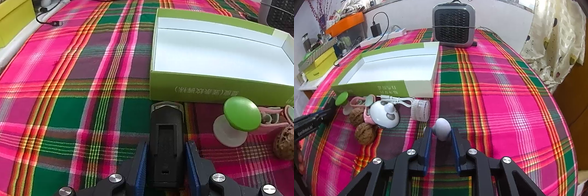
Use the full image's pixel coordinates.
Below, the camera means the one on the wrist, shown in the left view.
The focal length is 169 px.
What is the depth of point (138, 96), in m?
0.16
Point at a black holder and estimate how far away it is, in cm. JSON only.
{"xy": [166, 146], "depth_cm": 11.0}
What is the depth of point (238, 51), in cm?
22.1
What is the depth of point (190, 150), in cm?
10.3
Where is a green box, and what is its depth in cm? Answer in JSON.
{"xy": [232, 88], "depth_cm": 14.0}
